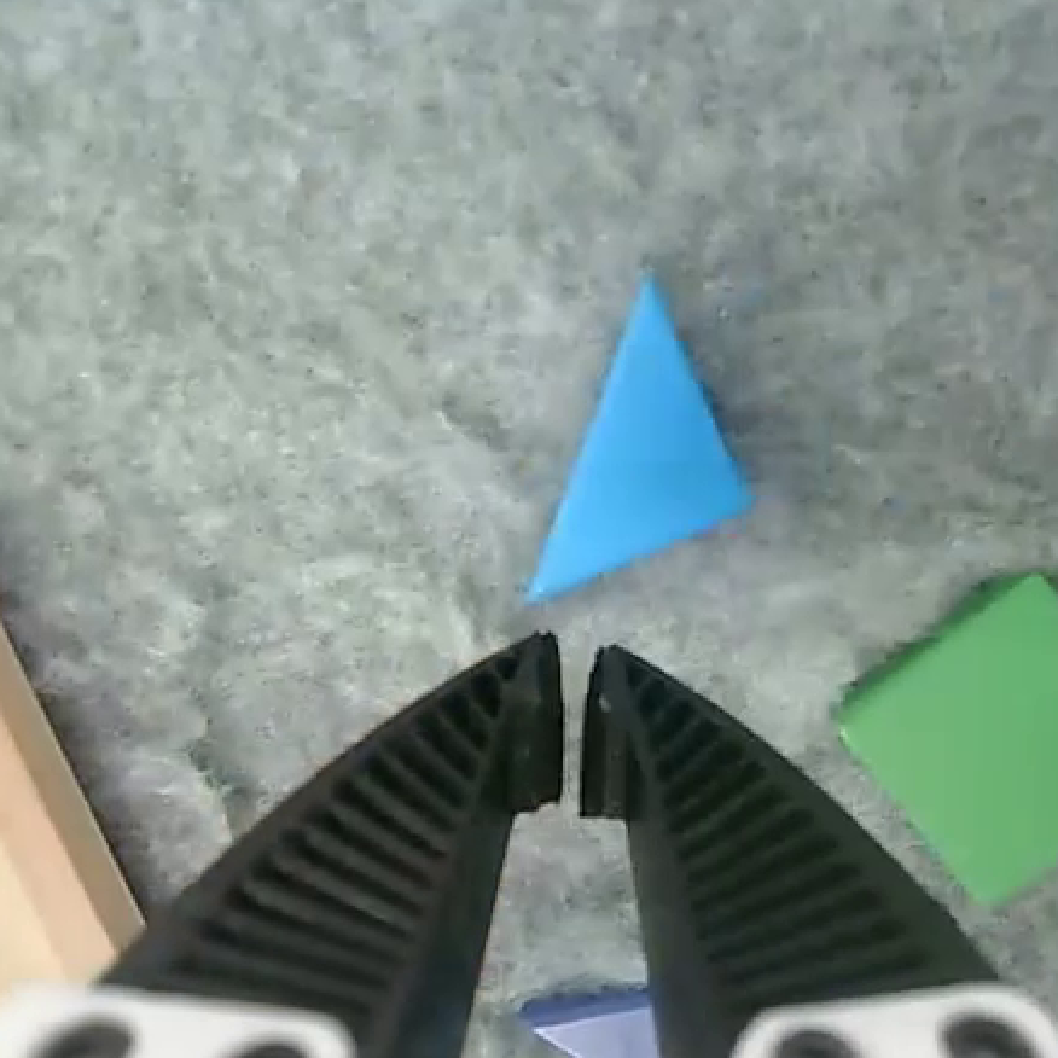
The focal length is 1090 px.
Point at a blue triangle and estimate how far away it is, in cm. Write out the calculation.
Pixel: (638, 455)
Endpoints: (586, 438), (747, 497)
Size in the image = √((747 - 586)² + (497 - 438)²) = 171 px
Real size ≈ 2.4 cm
Depth = focal length · real size / size in the image = 1090 · 2.4 / 171 = 15.3 cm
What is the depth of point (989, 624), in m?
0.153
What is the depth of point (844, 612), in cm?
16.3
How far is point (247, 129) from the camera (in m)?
0.162
